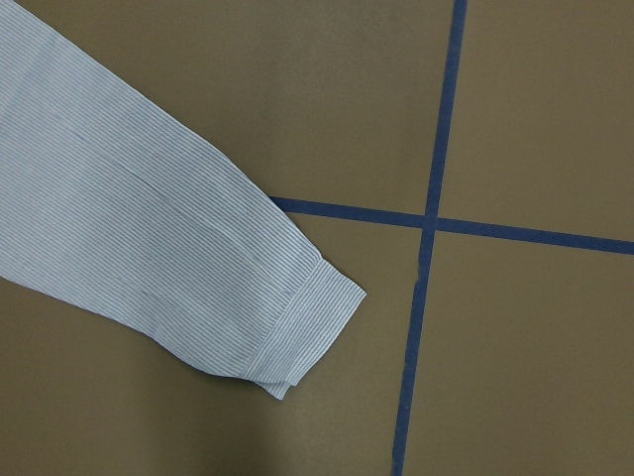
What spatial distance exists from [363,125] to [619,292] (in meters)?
0.239

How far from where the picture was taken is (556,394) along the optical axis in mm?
359

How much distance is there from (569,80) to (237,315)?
1.012 feet

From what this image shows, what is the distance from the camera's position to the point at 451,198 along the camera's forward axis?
0.349 metres

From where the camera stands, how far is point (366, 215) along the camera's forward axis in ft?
1.142

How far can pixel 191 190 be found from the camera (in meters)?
0.341

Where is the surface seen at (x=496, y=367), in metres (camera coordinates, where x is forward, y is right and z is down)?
(0.357, 0.139, 0.102)

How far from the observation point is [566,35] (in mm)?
347

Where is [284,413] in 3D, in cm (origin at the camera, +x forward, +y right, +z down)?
(35.5, -2.6, 13.7)

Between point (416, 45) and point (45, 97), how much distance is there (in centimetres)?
27.7

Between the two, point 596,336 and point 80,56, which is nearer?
point 80,56

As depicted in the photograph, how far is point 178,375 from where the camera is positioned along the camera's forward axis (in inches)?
13.82

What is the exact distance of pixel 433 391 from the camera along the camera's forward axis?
1.167 ft

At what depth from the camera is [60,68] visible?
1.097 feet

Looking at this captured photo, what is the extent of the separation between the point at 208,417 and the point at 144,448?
0.054 meters

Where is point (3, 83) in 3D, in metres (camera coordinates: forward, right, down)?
(0.333, -0.230, -0.112)

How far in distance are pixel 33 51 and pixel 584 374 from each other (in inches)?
19.08

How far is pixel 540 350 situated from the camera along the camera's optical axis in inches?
14.07

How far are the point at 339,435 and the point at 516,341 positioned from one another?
0.156 m
